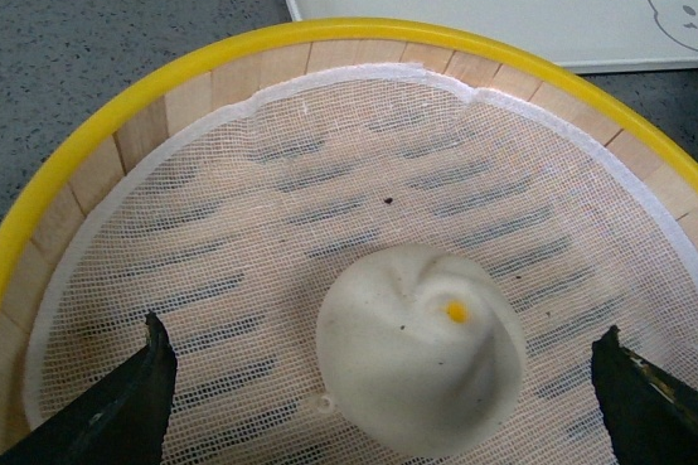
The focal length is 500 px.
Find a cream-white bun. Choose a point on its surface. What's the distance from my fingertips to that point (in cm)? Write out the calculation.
Where the fingertips would meet: pixel (376, 356), depth: about 10.2 cm
Cream-white bun: pixel (421, 343), depth: about 11.7 cm
Forward = object depth - fingertip depth = 11.7 - 10.2 = 1.5 cm
Right of the fingertips: about 1.2 cm
Down from the fingertips: about 0.0 cm
Distance = sqrt(forward^2 + right^2 + down^2) = sqrt(1.5^2 + 1.2^2 + 0.0^2) = 1.9 cm
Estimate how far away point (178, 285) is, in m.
0.145
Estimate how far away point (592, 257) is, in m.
0.183
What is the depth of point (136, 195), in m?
0.145
